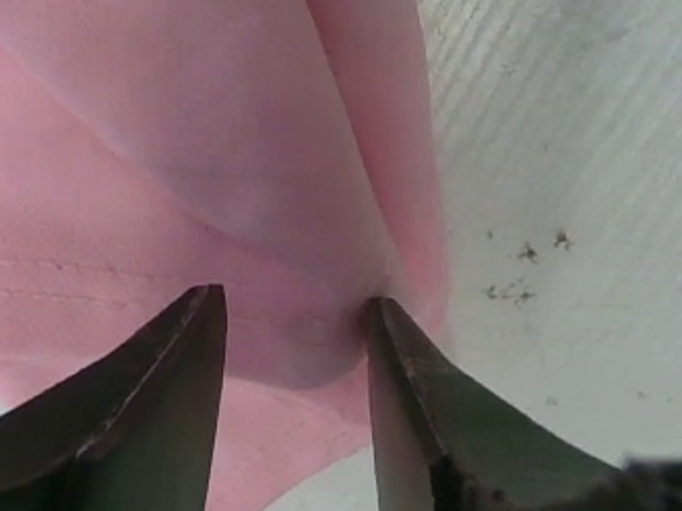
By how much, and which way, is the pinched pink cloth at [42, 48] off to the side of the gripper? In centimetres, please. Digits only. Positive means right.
-4.0
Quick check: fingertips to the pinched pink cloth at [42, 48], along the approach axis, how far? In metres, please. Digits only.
0.022
